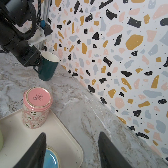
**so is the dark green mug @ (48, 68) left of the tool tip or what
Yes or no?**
Yes

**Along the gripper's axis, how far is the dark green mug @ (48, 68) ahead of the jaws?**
~0.328 m

